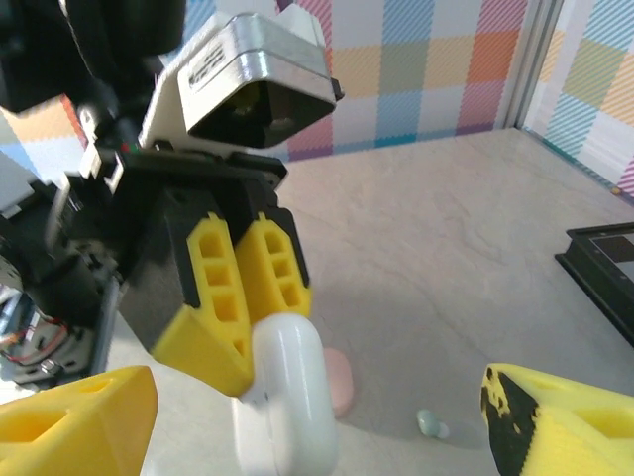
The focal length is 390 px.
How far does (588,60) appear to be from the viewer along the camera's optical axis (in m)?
0.622

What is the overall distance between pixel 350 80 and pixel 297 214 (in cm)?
28.0

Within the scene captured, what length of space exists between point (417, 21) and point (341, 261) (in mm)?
440

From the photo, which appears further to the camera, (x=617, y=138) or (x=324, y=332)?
(x=617, y=138)

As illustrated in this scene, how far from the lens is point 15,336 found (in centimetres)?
41.8

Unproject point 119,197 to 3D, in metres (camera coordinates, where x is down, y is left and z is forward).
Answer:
(-0.016, 0.072, 0.145)

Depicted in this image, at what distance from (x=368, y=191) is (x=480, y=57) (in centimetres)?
35.8

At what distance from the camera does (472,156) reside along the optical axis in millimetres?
678

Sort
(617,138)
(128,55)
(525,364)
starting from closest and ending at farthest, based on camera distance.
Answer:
(128,55)
(525,364)
(617,138)

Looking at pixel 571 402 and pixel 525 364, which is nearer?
pixel 571 402

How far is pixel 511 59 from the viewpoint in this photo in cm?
72.4

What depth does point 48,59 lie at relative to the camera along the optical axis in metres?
0.184

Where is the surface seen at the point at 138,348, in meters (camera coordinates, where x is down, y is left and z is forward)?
(0.115, 0.184, 0.408)

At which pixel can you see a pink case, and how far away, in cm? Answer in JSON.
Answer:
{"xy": [337, 381], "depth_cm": 34.3}

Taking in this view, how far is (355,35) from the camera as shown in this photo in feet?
2.080

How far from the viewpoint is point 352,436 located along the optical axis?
331 millimetres

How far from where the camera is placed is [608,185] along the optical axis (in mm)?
617

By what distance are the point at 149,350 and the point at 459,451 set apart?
284mm
